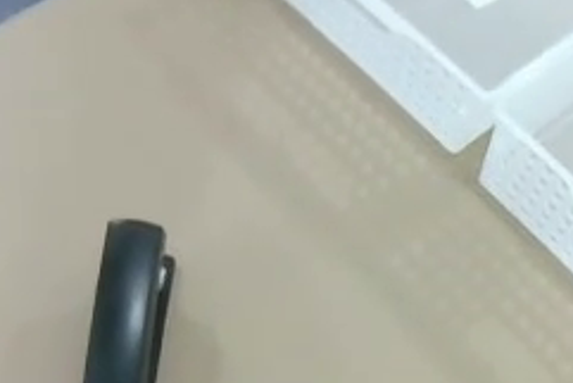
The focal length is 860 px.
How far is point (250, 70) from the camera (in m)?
0.53
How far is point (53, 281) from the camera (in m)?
0.45
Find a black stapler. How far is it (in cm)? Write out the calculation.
Pixel: (139, 270)
Edge pixels: (88, 339), (161, 351)
Apparent span = √((161 - 88)² + (351 - 339)²) = 74 px
Actual span ≈ 3.6 cm
Distance from the camera = focal length × actual span / apparent span = 860 × 3.6 / 74 = 41.8 cm
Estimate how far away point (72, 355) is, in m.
0.44
